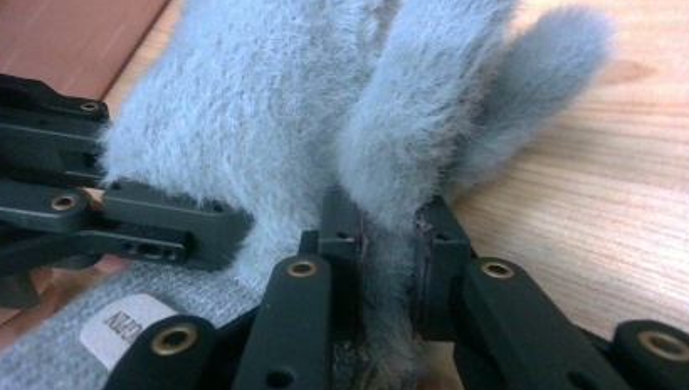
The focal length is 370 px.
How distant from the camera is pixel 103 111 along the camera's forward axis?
109 millimetres

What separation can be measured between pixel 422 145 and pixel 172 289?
0.072 metres

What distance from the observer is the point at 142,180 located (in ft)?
0.286

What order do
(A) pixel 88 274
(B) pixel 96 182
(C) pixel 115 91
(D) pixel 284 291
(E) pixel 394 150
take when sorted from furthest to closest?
(C) pixel 115 91 → (A) pixel 88 274 → (B) pixel 96 182 → (E) pixel 394 150 → (D) pixel 284 291

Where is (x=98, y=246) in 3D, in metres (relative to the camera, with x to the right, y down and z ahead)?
(-0.056, 0.012, 0.082)

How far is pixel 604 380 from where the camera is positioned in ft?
0.144

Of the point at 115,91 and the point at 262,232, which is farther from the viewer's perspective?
the point at 115,91

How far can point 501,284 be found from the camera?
0.065 m

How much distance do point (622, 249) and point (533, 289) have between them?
2.35 inches

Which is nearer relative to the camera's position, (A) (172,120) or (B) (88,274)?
(A) (172,120)

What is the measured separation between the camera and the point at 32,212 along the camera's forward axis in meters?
0.079

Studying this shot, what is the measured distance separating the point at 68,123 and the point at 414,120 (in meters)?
0.095

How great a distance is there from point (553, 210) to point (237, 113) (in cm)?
10.0

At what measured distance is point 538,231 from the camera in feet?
0.368

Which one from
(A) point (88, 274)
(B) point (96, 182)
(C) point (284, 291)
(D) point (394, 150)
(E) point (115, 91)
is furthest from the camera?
(E) point (115, 91)

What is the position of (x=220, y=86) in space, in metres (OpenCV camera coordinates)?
(-0.035, -0.031, 0.103)

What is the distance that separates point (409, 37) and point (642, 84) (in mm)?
92

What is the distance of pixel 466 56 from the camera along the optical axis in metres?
0.075

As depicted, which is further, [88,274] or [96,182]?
[88,274]

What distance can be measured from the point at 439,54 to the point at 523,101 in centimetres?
2.5

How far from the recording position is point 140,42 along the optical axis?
0.826ft

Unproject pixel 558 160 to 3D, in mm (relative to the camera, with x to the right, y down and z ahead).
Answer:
(70, -11, 119)

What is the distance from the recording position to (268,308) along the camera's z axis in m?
0.057
